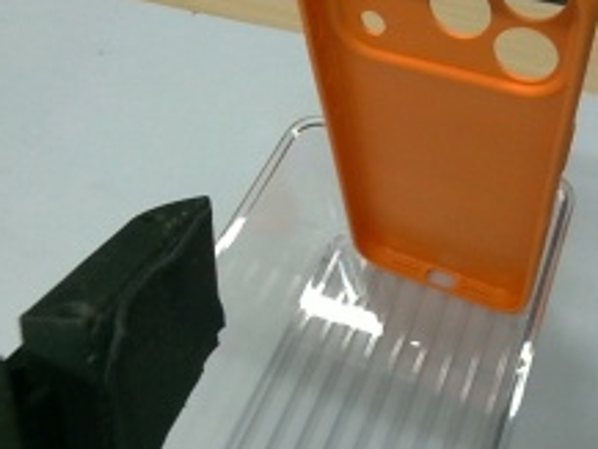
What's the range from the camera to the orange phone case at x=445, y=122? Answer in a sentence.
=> I'd say 17.5 cm.
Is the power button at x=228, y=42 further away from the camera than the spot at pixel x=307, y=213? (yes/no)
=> There isn't a power button in this view.
